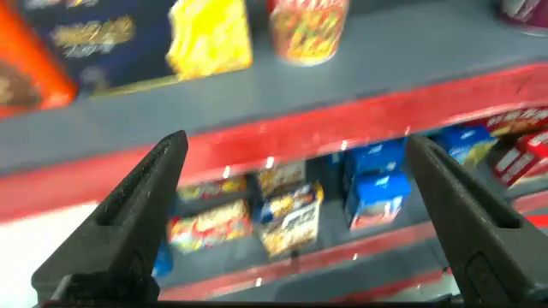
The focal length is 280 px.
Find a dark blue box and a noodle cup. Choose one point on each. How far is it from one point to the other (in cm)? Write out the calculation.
Dark blue box: pixel (146, 43), depth ≈ 23.4 cm
Noodle cup: pixel (309, 31), depth ≈ 24.5 cm
Offset in the image plane ≈ 13.9 cm
Depth offset = 24.5 - 23.4 = 1.1 cm
Distance = sqrt(offset in the image plane^2 + depth offset^2) = sqrt(13.9^2 + 1.1^2) = 13.9 cm
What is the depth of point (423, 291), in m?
0.914
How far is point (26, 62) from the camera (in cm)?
22.4
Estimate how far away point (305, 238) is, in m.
0.561
